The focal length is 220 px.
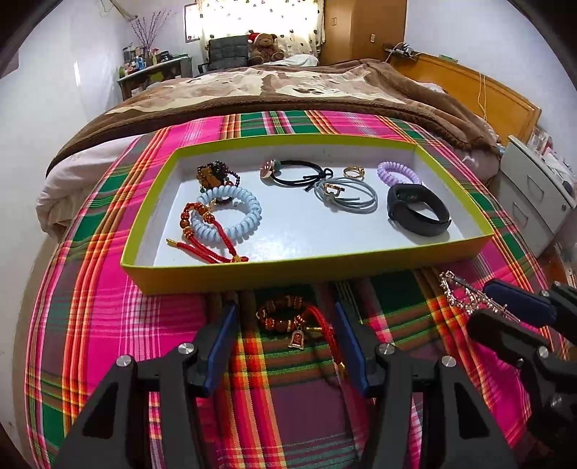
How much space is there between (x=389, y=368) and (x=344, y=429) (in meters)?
0.054

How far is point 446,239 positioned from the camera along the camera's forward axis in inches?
6.41

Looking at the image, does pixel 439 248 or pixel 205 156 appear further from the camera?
pixel 205 156

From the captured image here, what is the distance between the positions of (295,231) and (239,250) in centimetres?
4.3

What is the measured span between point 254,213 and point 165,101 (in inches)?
31.97

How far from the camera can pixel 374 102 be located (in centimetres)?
46.1

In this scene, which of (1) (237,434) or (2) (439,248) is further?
(2) (439,248)

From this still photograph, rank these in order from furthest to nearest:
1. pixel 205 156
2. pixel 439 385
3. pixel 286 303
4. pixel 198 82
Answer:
pixel 198 82 > pixel 205 156 > pixel 286 303 > pixel 439 385

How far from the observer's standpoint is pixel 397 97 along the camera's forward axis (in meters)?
0.899

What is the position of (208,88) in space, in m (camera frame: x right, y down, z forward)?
(-0.341, -0.708, 0.753)

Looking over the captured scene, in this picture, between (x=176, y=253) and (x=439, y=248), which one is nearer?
(x=439, y=248)

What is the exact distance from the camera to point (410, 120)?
47.1 cm

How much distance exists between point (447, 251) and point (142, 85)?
9.011 ft

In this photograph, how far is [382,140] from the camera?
216 mm

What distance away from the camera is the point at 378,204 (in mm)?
186

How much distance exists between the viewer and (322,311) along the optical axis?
5.05 inches

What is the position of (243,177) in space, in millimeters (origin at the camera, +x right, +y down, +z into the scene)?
(-41, -69, 206)

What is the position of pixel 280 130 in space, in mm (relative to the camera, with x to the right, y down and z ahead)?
(-7, -174, 294)

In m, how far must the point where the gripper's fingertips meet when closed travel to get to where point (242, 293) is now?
0.027

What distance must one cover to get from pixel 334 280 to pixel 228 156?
162mm

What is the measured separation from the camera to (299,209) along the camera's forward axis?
17.9 cm

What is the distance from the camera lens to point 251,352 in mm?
112

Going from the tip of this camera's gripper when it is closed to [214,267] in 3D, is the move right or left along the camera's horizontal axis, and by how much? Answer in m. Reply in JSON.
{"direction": "left", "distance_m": 0.035}

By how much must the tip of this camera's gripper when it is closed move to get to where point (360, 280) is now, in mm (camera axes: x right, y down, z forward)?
(51, -13, 10)

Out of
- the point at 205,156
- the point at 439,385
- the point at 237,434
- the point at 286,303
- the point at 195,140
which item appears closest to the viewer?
the point at 439,385

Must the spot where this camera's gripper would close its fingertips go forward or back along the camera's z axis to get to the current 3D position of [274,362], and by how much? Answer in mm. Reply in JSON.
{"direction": "back", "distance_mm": 22}

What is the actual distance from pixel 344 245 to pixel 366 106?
19.86 inches
